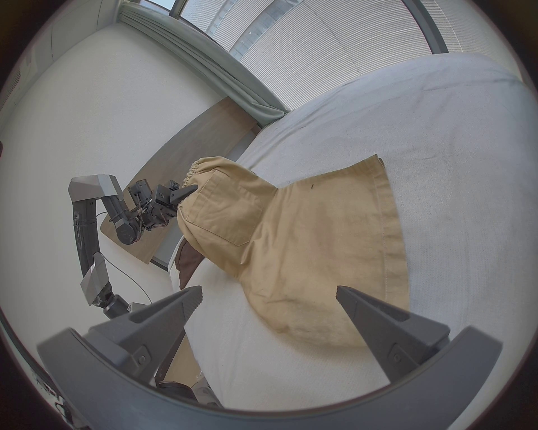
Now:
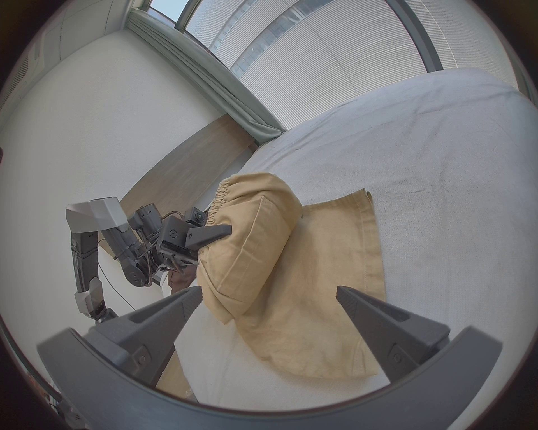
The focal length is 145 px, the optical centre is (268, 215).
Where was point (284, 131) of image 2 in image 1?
[288, 112]
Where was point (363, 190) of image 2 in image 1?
[375, 155]
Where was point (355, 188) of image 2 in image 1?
[366, 155]
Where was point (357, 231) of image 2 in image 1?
[371, 196]
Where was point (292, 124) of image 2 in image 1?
[296, 105]
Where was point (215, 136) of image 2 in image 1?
[216, 120]
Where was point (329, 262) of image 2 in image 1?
[345, 227]
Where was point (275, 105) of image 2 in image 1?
[277, 85]
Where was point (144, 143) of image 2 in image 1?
[145, 130]
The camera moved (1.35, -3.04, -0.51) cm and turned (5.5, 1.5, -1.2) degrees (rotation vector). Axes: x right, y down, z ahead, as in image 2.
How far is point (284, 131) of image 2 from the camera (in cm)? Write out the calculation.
Match in image 1: (288, 112)
Lens distortion: too large to triangulate
Depth by eye: about 118.2 cm
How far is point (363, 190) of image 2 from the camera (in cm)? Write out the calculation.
Match in image 1: (375, 155)
Lens distortion: too large to triangulate
Depth by eye: about 19.8 cm
